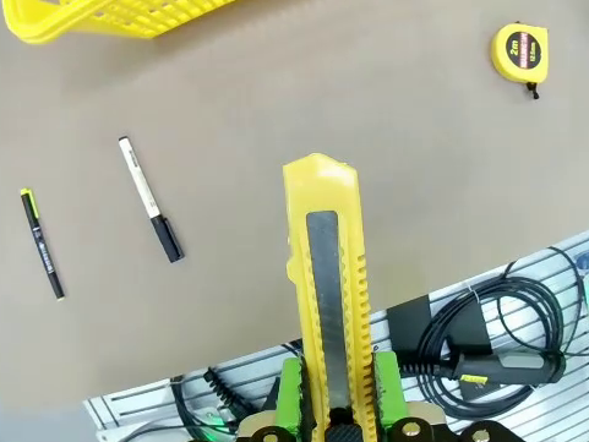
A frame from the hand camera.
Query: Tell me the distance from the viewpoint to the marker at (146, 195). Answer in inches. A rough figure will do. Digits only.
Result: 17
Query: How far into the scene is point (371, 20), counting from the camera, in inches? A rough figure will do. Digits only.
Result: 16
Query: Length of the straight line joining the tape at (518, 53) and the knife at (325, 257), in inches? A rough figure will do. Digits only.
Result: 14
